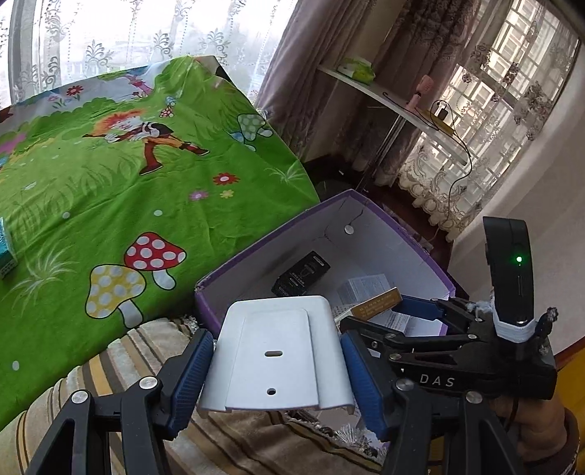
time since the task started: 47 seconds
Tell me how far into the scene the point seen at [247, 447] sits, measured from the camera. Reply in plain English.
The point seen at [247, 447] has a depth from the camera of 92mm.
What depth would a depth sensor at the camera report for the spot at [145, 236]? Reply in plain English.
Looking through the camera, the spot at [145, 236] is about 233mm away.
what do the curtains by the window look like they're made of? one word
fabric
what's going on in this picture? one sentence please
a black gripper holds a smooth white object over a purple-edged box on a bed with a green mushroom-print sheet, while another robotic gripper reaches in from the right.
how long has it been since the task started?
it has been 47 seconds since the task started.
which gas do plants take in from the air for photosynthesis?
plants take in carbon dioxide for photosynthesis.
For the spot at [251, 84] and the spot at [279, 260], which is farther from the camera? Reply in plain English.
When the spot at [251, 84] and the spot at [279, 260] are compared by camera distance, the farther is the spot at [251, 84].
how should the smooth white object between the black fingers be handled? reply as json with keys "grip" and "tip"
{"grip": "firm but gentle, from both sides", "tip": "keep it steady and lower it slowly before letting go"}
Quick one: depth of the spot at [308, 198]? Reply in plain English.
Looking through the camera, the spot at [308, 198] is about 361mm away.
